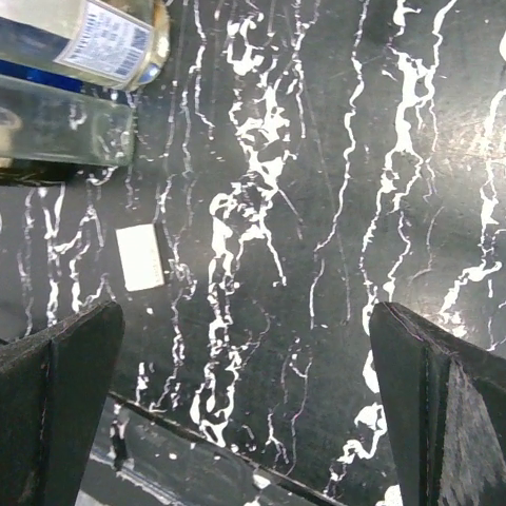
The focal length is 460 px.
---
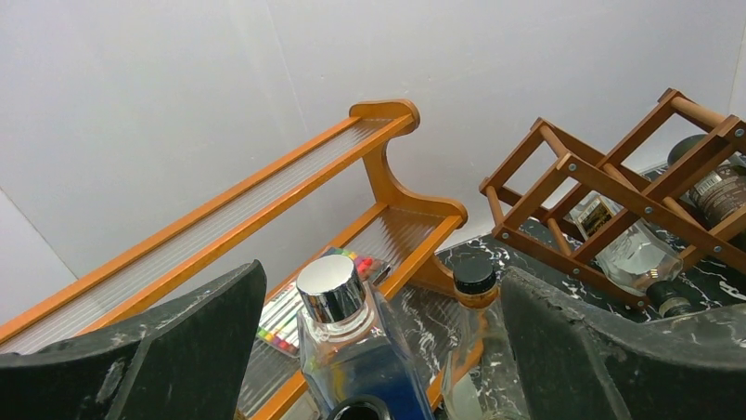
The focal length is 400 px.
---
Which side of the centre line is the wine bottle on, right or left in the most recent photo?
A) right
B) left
A
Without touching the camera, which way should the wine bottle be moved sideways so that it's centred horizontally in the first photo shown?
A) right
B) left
A
